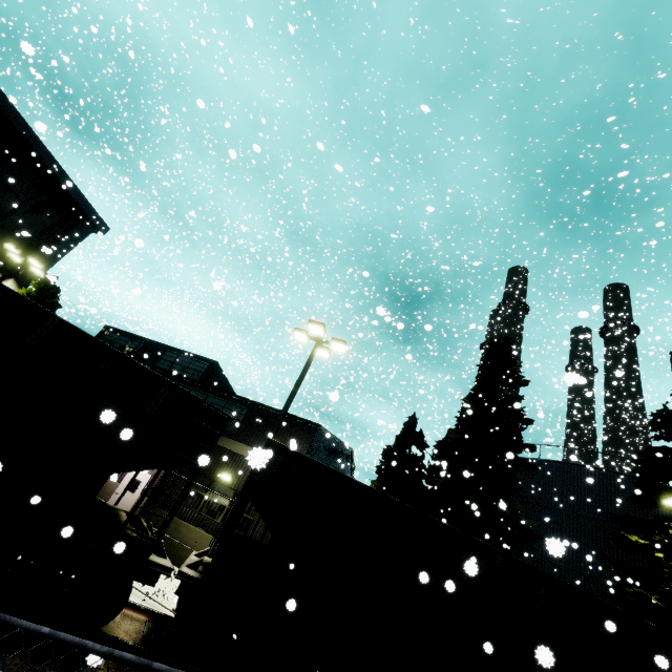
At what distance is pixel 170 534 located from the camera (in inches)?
588

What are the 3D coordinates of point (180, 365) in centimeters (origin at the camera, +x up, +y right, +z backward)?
(-214, -1116, -2405)

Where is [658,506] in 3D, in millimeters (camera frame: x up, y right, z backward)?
(-7875, 14902, -15508)

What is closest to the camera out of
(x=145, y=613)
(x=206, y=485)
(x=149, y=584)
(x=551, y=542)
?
(x=551, y=542)

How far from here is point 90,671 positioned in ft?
17.4

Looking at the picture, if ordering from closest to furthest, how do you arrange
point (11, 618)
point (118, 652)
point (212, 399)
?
point (11, 618), point (118, 652), point (212, 399)

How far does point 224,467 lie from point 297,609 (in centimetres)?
1087

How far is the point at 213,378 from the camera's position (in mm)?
23844

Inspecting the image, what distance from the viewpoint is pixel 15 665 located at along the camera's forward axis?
4.78 metres

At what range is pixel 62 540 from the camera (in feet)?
18.6

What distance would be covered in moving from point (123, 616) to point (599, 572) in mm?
23258

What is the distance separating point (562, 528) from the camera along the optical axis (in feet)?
67.2

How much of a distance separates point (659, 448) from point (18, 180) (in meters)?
38.3

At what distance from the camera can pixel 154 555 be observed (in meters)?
6.55

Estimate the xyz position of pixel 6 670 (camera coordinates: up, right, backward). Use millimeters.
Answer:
(-4631, -4558, -4652)

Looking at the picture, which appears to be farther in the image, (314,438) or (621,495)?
(621,495)

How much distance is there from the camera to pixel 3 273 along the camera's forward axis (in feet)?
68.7

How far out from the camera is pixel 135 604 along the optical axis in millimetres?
7660

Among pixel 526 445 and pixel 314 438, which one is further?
pixel 526 445

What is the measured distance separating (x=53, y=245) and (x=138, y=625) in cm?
2466

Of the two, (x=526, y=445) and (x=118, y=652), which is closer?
(x=118, y=652)

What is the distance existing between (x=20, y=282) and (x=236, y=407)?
55.0ft

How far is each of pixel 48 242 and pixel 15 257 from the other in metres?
2.75
